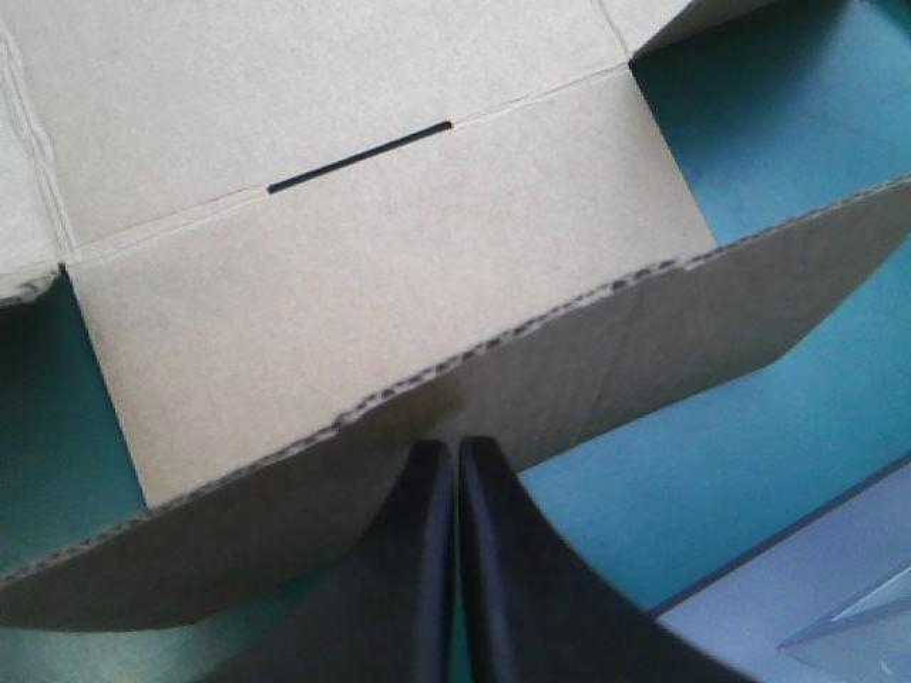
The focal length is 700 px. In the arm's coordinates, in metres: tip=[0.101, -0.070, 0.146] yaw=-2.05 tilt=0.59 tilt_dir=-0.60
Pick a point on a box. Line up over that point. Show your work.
Box: pixel (510, 273)
Where the gripper would land: (436, 482)
Gap right in the picture: about 0.023 m
Gap up in the picture: about 0.059 m
Picture right, in the arm's axes = (cos(yaw), sin(yaw)) = (cos(-2.05), sin(-2.05)) = (-0.461, -0.887)
Picture up, in the arm's axes = (-sin(yaw), cos(yaw)) = (0.887, -0.461)
Move = gap right * picture right + gap up * picture up = 0.023 * (-0.461, -0.887) + 0.059 * (0.887, -0.461) = (0.042, -0.048) m
Goal = tip + move = (0.101, -0.070) + (0.042, -0.048) = (0.143, -0.118) m
Distance to move = sqrt(0.042^2 + (-0.048)^2) = 0.064 m
Lined up to begin with (within 0.02 m)? 0.064 >= 0.02, so no
